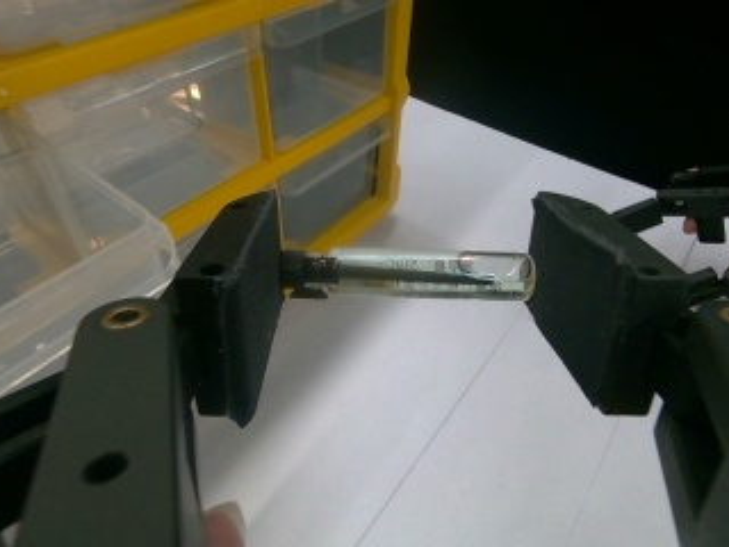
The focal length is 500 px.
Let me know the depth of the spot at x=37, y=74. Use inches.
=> 7.2in
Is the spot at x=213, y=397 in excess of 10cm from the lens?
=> no
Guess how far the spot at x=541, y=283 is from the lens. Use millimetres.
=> 108mm
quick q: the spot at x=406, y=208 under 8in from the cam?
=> no
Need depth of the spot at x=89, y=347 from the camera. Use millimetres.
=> 69mm
